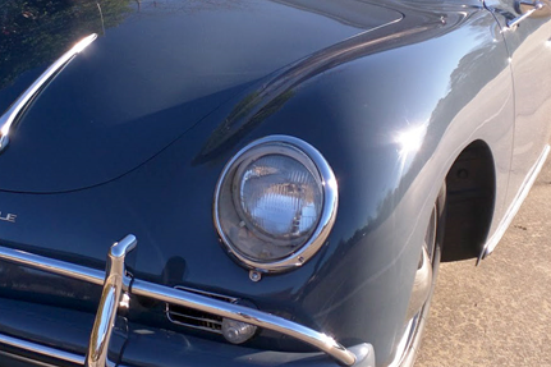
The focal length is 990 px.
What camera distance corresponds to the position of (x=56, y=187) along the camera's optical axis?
7.39ft

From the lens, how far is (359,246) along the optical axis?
217 cm

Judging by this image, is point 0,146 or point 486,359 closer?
point 0,146

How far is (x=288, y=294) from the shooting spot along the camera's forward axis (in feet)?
7.01

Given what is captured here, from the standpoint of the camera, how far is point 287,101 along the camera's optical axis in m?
2.32

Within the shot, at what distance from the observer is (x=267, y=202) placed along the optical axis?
216 cm

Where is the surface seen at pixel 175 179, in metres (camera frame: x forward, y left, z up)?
(2.22, 0.23, 0.01)

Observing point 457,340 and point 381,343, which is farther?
point 457,340

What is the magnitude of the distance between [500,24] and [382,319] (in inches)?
54.4

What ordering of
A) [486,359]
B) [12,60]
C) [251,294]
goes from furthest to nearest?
[486,359], [12,60], [251,294]

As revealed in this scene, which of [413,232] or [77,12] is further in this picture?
[77,12]

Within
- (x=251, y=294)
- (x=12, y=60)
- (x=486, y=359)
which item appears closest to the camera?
(x=251, y=294)

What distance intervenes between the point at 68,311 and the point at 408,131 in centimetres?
88

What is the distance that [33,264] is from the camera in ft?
7.06

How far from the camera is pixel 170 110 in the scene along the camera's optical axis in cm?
237

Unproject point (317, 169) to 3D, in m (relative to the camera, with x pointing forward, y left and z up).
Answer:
(2.17, -0.09, 0.03)

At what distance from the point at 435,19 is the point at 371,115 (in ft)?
2.66

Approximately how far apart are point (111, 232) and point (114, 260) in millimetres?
130

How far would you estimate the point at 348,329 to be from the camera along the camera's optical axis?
2.22m

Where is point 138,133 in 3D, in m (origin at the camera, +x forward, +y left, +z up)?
(2.33, 0.32, 0.12)

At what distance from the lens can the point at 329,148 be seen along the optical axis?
221 cm

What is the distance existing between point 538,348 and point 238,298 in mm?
1476

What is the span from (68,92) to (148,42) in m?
0.31
